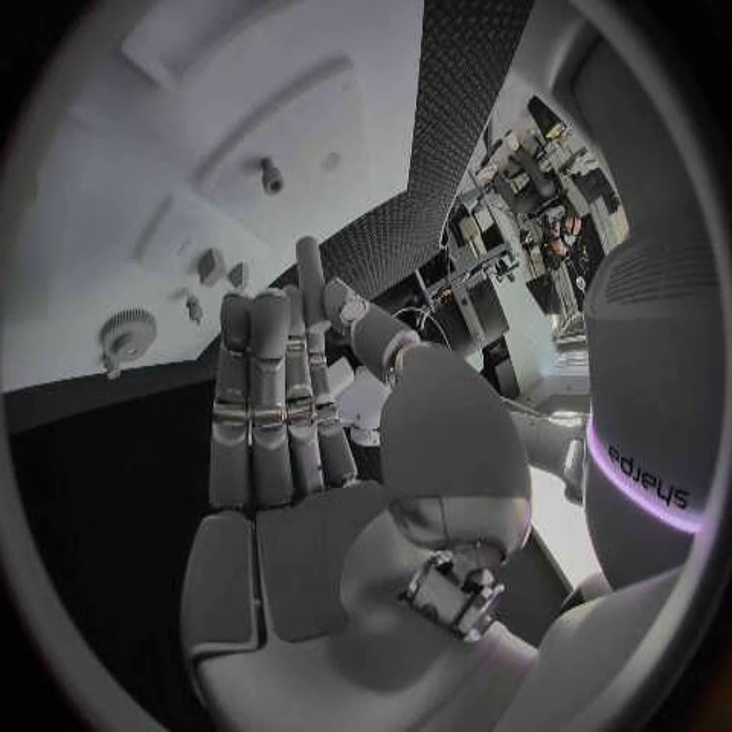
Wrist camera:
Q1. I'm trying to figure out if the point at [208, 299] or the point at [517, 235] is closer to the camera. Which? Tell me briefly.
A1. Pretty sure it's the point at [208, 299].

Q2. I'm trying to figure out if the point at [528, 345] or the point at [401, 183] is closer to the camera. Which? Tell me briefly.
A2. Pretty sure it's the point at [401, 183].

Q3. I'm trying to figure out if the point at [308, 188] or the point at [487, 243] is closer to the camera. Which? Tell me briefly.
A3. Pretty sure it's the point at [308, 188].

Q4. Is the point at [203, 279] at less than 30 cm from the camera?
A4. Yes

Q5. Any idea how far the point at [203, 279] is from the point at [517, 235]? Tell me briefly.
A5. Around 329.6 cm.

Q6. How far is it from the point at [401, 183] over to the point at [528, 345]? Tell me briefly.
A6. Roughly 332.4 cm in a straight line.

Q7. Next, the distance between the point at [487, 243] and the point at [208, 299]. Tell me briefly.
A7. About 168.4 cm.

